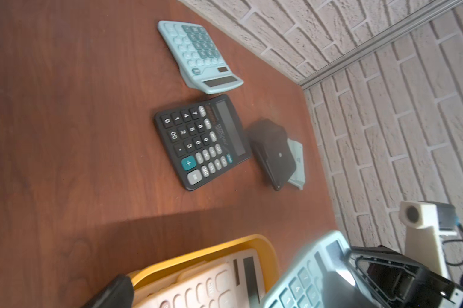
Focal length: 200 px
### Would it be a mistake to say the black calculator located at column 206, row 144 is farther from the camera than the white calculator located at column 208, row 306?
no

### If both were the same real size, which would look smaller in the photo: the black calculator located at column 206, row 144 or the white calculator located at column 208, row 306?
the black calculator

